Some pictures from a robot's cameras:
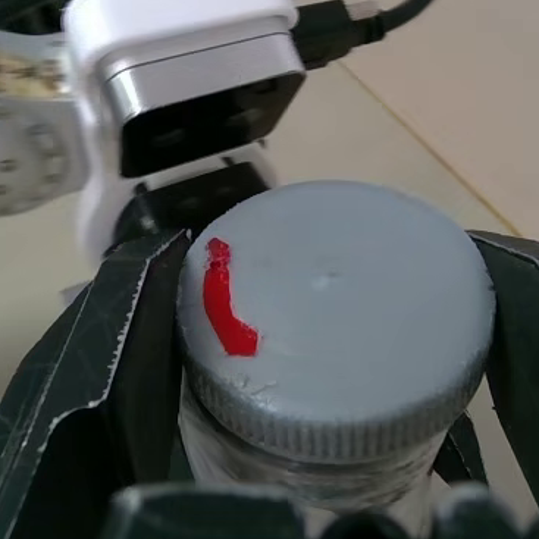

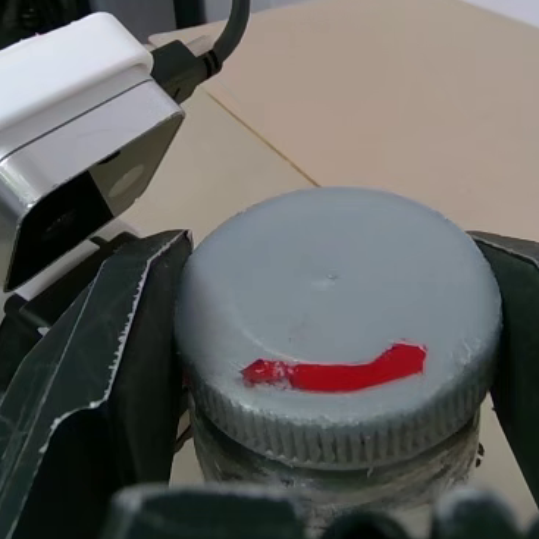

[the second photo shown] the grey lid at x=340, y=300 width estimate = 4.4 centimetres
